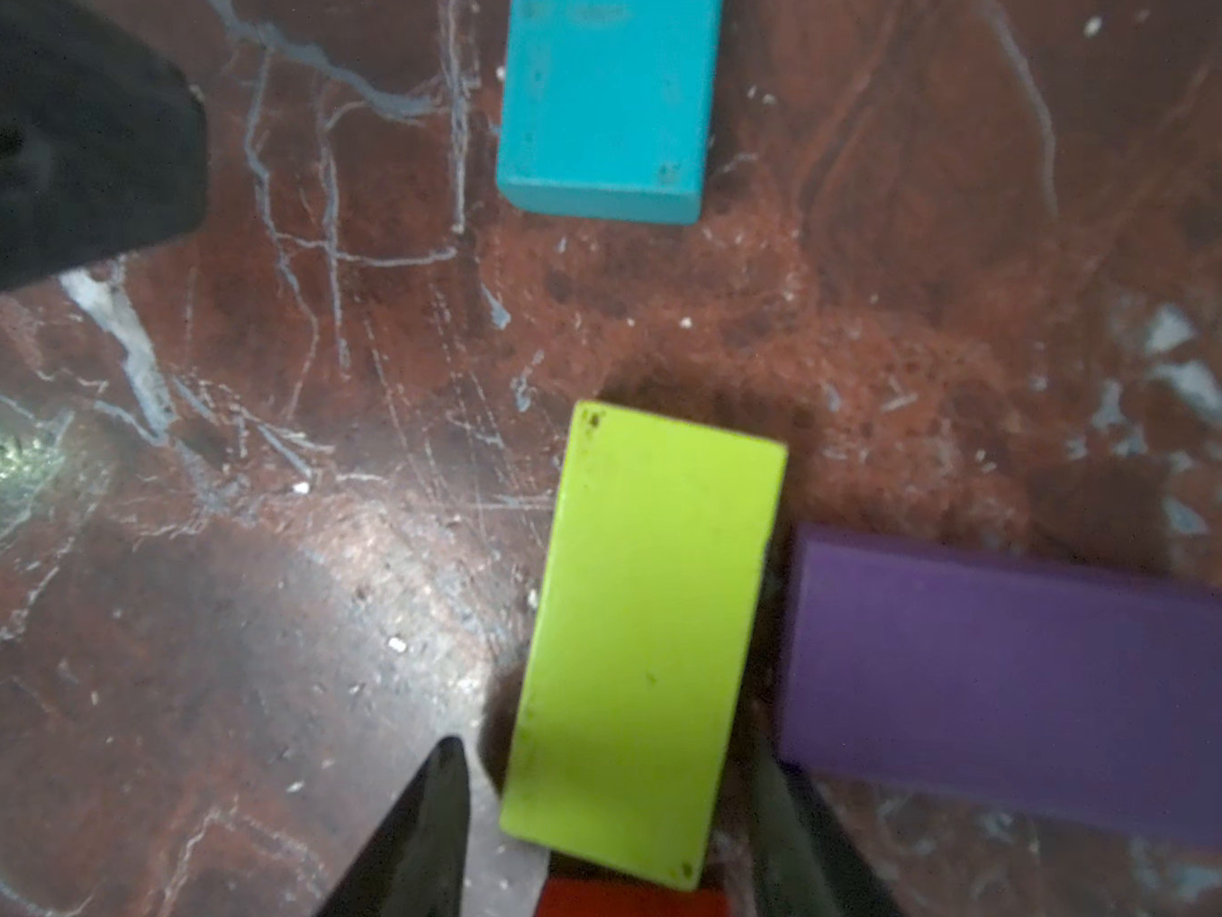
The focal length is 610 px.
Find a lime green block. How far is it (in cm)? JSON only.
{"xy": [647, 621], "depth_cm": 8.4}
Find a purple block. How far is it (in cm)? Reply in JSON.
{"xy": [1039, 686], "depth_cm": 7.8}
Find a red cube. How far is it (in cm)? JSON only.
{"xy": [629, 915], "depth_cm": 9.2}
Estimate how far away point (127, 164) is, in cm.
6.7
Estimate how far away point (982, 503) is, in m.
0.092
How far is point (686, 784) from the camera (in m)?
0.084
